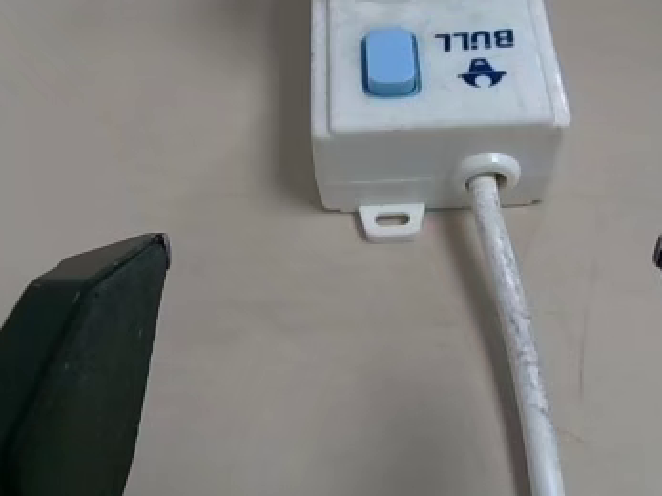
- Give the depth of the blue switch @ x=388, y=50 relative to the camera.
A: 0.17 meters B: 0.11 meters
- A
